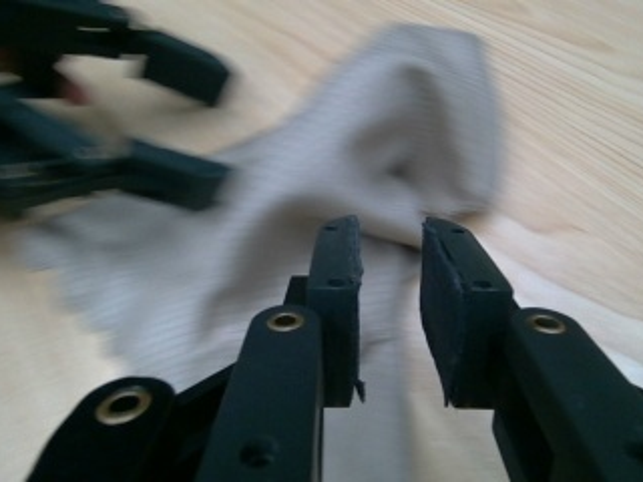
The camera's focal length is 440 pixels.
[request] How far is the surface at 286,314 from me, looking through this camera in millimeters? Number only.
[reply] 73
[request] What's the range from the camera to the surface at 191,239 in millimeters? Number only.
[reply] 181
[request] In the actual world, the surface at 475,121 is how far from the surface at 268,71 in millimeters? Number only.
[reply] 110
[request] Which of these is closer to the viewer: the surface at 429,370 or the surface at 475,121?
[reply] surface at 429,370
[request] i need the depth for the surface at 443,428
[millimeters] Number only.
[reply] 130
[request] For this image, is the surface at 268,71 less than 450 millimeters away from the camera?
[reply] yes
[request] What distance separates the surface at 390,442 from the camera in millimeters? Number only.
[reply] 130
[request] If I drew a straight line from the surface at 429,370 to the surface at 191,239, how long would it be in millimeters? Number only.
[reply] 105
